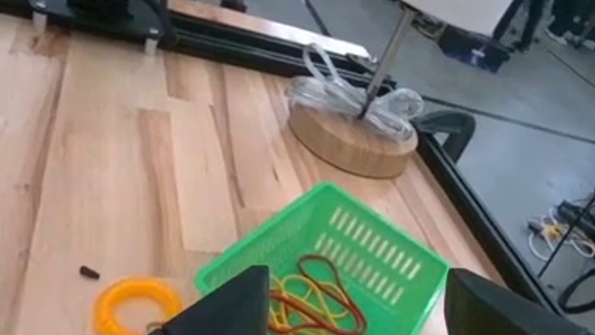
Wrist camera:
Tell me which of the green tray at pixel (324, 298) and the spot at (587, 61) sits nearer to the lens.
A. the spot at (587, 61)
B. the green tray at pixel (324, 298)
B. the green tray at pixel (324, 298)
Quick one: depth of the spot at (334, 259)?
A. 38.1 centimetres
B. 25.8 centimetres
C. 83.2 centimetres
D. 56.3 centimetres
A. 38.1 centimetres
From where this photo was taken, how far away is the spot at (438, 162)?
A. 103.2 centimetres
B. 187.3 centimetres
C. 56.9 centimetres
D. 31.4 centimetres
C. 56.9 centimetres
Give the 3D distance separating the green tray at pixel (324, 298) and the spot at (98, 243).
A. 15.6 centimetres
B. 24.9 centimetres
A. 15.6 centimetres
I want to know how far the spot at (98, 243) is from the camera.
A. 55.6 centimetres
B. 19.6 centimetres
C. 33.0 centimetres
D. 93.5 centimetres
C. 33.0 centimetres
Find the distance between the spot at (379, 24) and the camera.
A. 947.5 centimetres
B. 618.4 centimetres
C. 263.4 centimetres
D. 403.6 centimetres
D. 403.6 centimetres
